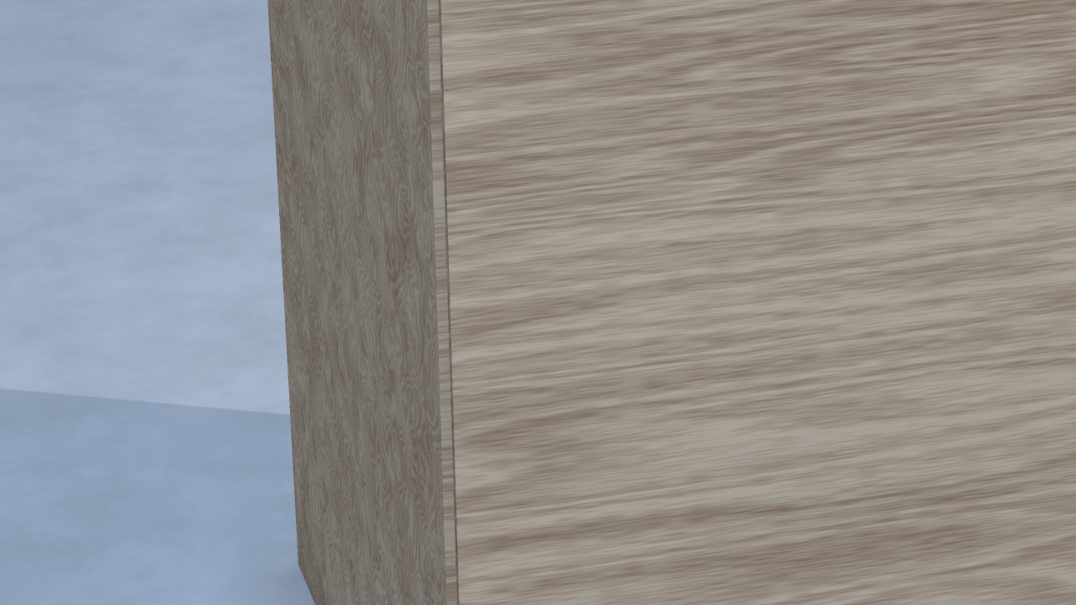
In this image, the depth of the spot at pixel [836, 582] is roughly 42.8 inches.
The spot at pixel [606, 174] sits 39.4 inches from the camera.
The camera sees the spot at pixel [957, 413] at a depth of 42.2 inches.
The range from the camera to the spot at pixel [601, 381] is 40.5 inches.
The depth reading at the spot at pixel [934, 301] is 41.4 inches.
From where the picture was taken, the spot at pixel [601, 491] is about 41.2 inches away.
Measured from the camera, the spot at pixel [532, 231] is 39.4 inches away.
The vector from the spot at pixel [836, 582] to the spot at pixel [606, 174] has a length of 7.4 inches.
